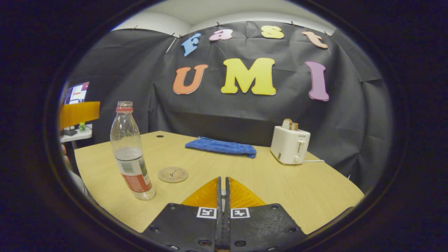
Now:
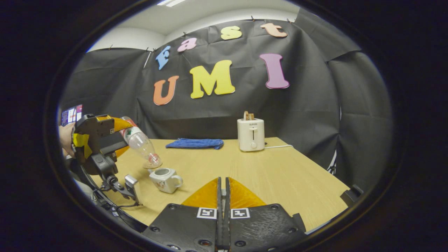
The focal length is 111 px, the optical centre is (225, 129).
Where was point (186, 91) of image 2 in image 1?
[215, 83]
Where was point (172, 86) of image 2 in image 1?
[198, 75]
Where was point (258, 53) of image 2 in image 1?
[302, 59]
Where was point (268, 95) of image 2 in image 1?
[308, 105]
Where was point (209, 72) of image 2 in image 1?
[247, 68]
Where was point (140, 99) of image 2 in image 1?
[157, 85]
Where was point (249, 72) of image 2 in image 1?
[292, 77]
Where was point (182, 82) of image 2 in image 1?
[212, 73]
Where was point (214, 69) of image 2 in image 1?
[254, 65]
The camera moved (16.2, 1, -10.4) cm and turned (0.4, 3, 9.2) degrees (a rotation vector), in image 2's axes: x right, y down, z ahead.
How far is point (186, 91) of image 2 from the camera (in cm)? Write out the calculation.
In image 1: (215, 83)
Lens distortion: too large to triangulate
Depth ≈ 82.2 cm
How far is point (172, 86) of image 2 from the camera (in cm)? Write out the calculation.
In image 1: (198, 75)
Lens distortion: too large to triangulate
Depth ≈ 85.9 cm
